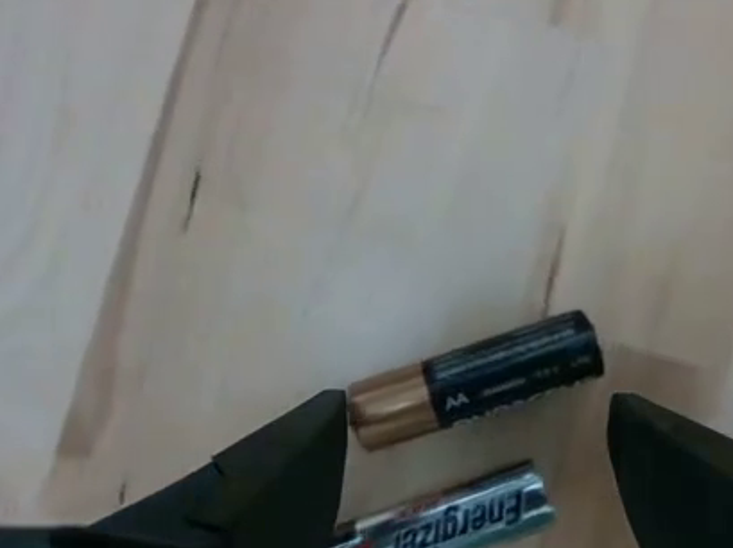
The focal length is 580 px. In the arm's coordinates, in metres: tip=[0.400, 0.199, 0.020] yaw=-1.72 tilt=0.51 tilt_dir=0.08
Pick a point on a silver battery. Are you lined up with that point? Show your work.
Silver battery: at (436, 530)
Spot straight below the gripper: (482, 419)
Offset right in the image ≈ -0.010 m
Offset up in the image ≈ -0.022 m
Image right, in the arm's axes = (cos(yaw), sin(yaw)) = (cos(-1.72), sin(-1.72)) = (-0.149, -0.989)
Image up, in the arm's axes = (-sin(yaw), cos(yaw)) = (0.989, -0.149)
Move = offset right × image right + offset up × image up = -0.010 × (-0.149, -0.989) + (-0.022) × (0.989, -0.149) = (-0.020, 0.013) m
Target = tip + move = (0.400, 0.199) + (-0.020, 0.013) = (0.380, 0.212) m
Length of the move = √((-0.020)² + 0.013²) = 0.024 m
Lined up (within 0.02 m)? 0.024 ≥ 0.02, so no
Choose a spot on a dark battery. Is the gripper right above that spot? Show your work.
Dark battery: at (475, 376)
Spot straight below the gripper: (482, 419)
Offset right in the image ≈ -0.001 m
Offset up in the image ≈ 0.008 m
Image right, in the arm's axes = (cos(yaw), sin(yaw)) = (cos(-1.72), sin(-1.72)) = (-0.149, -0.989)
Image up, in the arm's axes = (-sin(yaw), cos(yaw)) = (0.989, -0.149)
Move = offset right × image right + offset up × image up = -0.001 × (-0.149, -0.989) + 0.008 × (0.989, -0.149) = (0.008, 0.000) m
Target = tip + move = (0.400, 0.199) + (0.008, 0.000) = (0.408, 0.199) m
Length of the move = √(0.008² + 0.000²) = 0.008 m
Lined up (within 0.02 m)? 0.008 < 0.02, so yes
